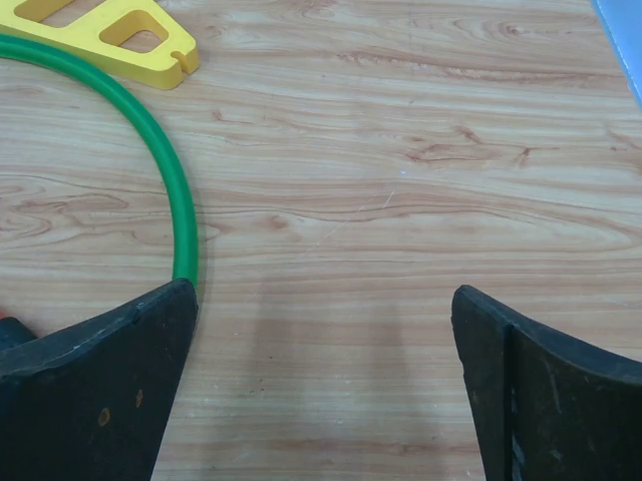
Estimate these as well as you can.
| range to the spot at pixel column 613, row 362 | 0.08 meters. |
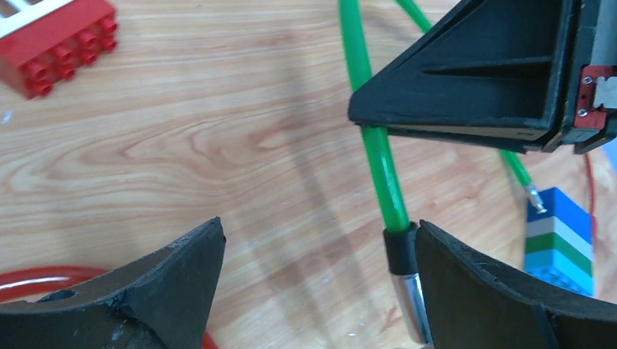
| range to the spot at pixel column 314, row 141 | 0.28 meters. |
